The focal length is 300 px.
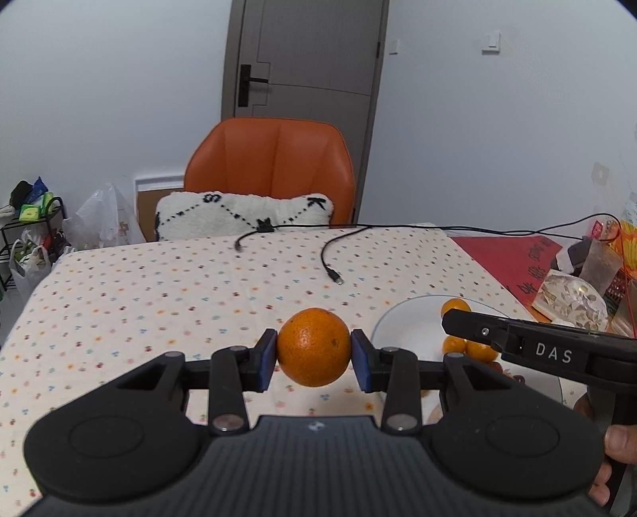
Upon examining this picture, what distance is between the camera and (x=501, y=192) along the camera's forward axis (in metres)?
0.869

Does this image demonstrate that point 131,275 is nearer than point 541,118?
Yes

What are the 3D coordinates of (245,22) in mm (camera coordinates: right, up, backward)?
(-362, 1247, -1100)

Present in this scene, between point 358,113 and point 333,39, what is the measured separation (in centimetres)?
47.8

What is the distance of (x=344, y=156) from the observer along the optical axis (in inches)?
29.60

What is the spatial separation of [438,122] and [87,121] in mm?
1768

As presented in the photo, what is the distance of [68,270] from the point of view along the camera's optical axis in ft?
1.085

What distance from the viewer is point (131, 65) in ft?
3.393

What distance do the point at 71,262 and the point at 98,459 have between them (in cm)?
46.2

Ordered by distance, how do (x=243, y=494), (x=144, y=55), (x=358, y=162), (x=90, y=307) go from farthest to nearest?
(x=358, y=162) → (x=144, y=55) → (x=90, y=307) → (x=243, y=494)

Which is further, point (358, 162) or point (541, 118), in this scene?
point (358, 162)

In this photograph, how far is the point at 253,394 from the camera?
0.753 ft

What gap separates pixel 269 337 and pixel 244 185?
749mm

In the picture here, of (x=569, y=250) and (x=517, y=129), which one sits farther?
(x=517, y=129)

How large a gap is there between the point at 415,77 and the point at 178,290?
1.450 metres

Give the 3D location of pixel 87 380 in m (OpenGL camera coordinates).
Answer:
(-0.215, -0.108, -0.201)

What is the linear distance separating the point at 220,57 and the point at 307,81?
489 millimetres

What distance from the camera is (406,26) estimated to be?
114.0cm

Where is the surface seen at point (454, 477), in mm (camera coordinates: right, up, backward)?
(26, -39, -40)

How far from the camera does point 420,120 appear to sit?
123.2 cm

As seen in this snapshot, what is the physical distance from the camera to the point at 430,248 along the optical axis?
0.501 meters

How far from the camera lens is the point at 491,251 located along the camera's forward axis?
527 mm

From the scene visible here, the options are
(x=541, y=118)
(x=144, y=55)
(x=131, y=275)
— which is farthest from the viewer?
(x=144, y=55)
